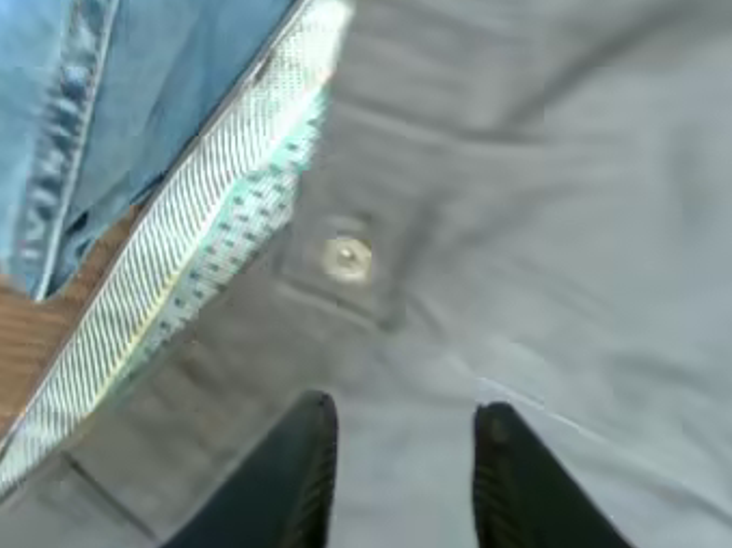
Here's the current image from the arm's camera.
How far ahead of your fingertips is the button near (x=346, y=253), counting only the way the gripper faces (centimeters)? Approximately 13.3 centimetres
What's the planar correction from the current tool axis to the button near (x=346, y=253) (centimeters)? Left: 2.1 centimetres; down: 5.5 centimetres
